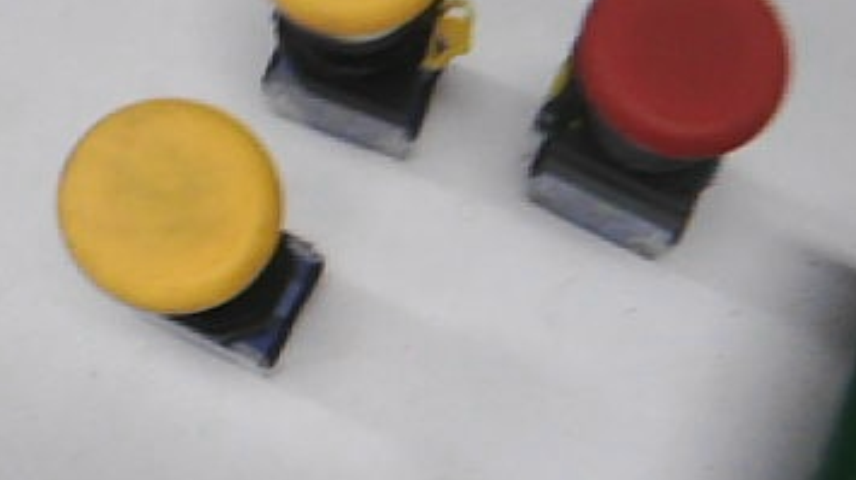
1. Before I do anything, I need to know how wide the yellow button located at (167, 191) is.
Probably around 3.7 cm.
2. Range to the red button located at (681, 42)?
Depth: 21.0 cm.
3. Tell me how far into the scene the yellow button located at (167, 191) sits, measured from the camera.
The depth is 20.3 cm.
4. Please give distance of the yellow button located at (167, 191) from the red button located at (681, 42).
Straight line: 9.4 cm.
